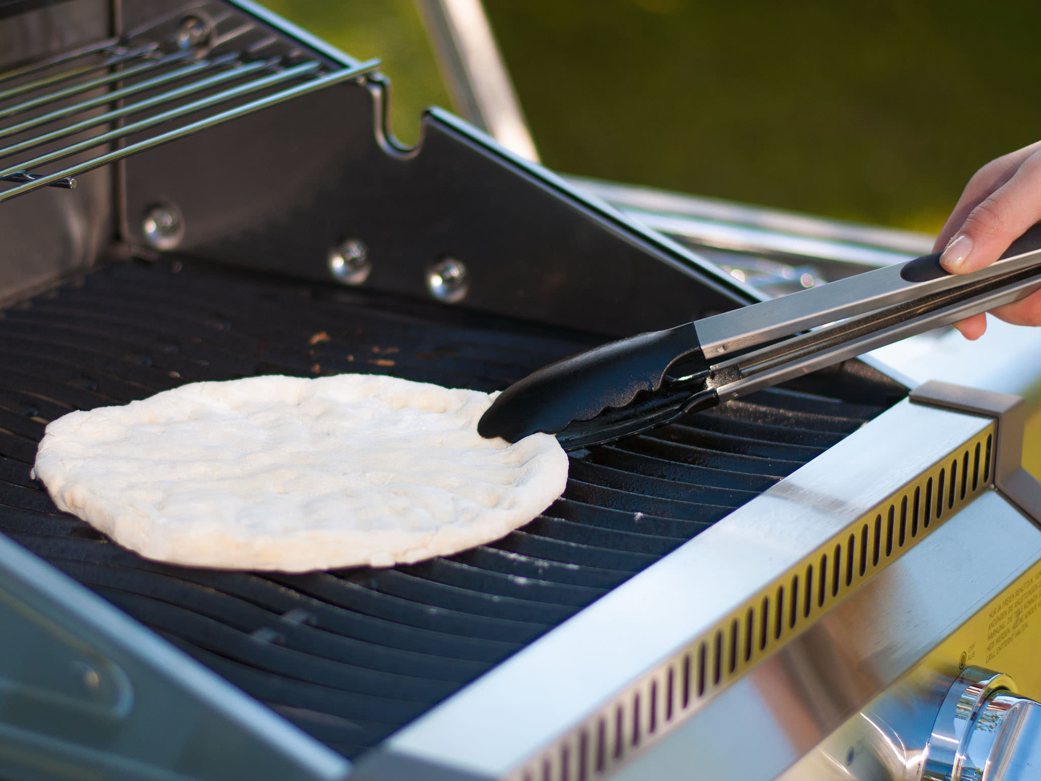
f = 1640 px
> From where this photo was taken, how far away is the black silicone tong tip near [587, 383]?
71.5 cm.
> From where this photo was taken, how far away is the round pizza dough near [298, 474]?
70.0 cm.
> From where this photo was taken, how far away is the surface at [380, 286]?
93.5 cm.
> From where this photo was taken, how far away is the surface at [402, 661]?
58.7 cm.
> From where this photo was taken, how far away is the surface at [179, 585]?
62.3 cm.
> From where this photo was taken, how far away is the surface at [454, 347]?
86.3 cm.
